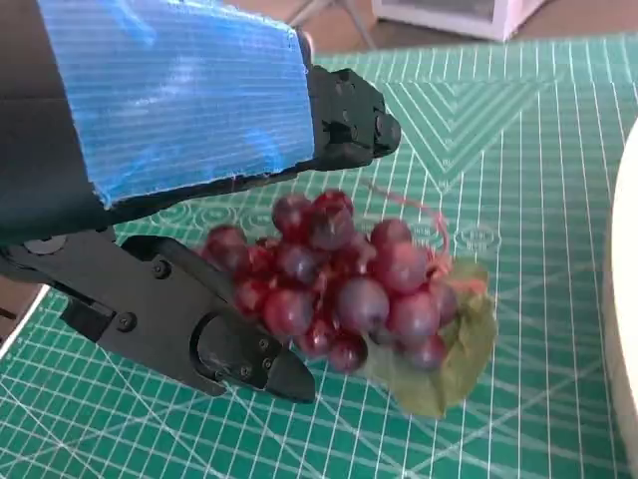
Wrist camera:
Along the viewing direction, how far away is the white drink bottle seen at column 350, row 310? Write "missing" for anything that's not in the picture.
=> missing
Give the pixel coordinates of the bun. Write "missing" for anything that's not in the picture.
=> missing
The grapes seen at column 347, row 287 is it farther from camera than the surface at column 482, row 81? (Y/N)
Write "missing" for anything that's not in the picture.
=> N.
